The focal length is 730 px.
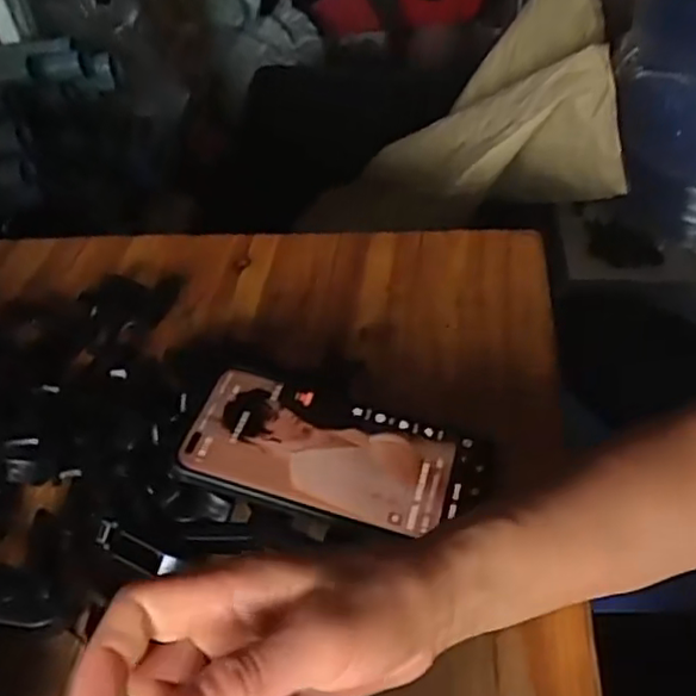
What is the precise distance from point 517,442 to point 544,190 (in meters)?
0.567

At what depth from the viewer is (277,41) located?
1.783 meters

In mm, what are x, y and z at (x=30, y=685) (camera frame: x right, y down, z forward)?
(-148, 157, 337)

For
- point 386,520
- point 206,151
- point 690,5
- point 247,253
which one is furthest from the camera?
point 206,151

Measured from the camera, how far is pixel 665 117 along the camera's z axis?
82.6 cm

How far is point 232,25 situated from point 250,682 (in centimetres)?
157.2

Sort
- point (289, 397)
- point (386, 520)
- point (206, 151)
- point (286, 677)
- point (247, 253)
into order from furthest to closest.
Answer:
1. point (206, 151)
2. point (247, 253)
3. point (289, 397)
4. point (386, 520)
5. point (286, 677)

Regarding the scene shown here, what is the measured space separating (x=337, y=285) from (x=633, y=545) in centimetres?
28.1

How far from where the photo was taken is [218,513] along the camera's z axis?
38.2 centimetres

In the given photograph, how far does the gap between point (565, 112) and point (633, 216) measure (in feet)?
0.594

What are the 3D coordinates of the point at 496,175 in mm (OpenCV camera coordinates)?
(177, -205, 874)

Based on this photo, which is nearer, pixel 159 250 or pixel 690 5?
pixel 159 250

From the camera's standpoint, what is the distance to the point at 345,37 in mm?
2313

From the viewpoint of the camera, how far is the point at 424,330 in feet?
1.636

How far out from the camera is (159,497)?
0.388 metres

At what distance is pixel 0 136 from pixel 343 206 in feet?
1.619

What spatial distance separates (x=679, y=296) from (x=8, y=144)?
76.1cm

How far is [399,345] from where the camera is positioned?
489mm

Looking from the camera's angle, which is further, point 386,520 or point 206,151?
point 206,151

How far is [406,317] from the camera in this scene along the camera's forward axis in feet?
1.669

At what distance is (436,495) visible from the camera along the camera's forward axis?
0.379 meters

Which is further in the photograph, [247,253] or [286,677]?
[247,253]

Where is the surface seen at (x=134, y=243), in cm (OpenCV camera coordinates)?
(-17.2, -8.4, 58.7)
